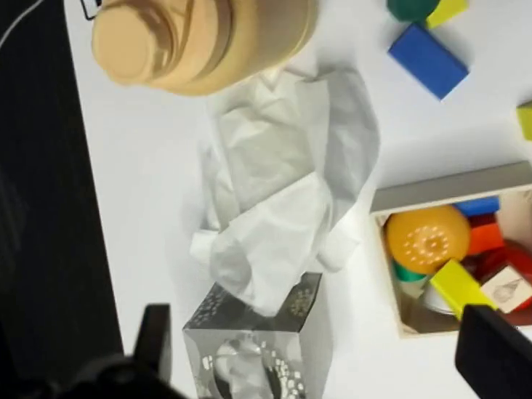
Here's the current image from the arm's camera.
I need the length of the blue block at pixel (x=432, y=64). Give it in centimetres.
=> 6.1 cm
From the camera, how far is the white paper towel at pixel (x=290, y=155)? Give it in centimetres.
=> 48.3 cm
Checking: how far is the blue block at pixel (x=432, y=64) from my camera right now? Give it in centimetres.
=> 43.6 cm
